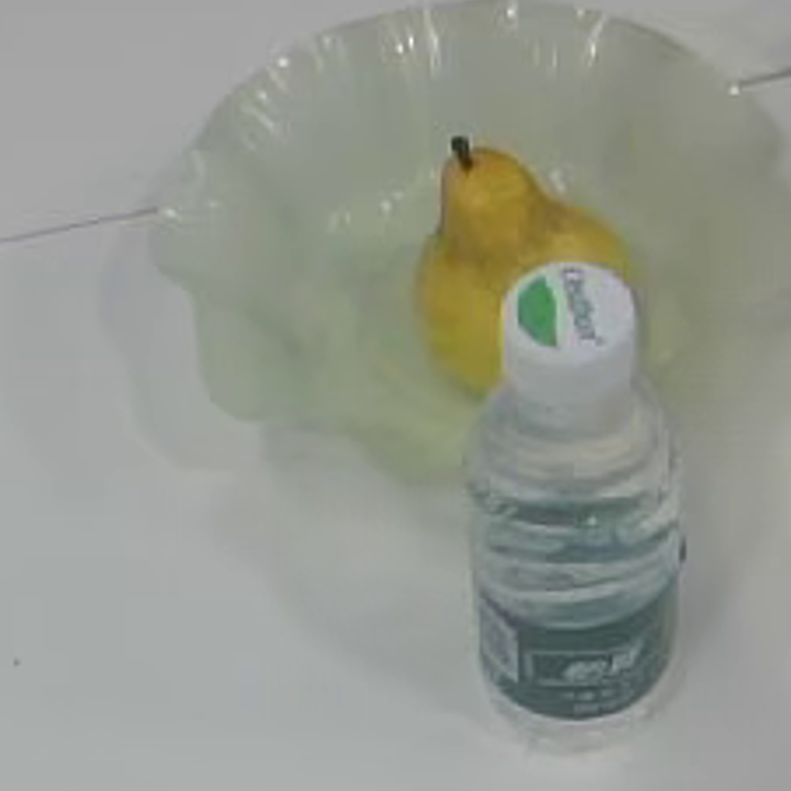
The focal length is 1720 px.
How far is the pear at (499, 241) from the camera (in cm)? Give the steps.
True span ≈ 6.1 cm
Endpoints: (417, 311), (556, 193)
Span in the image = √((556 − 417)² + (311 − 193)²) = 182 px
Depth = focal length × true span / span in the image = 1720 × 6.1 / 182 = 57.6 cm
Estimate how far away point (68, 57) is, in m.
0.715
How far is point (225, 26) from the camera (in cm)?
72.0
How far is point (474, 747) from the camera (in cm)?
53.4
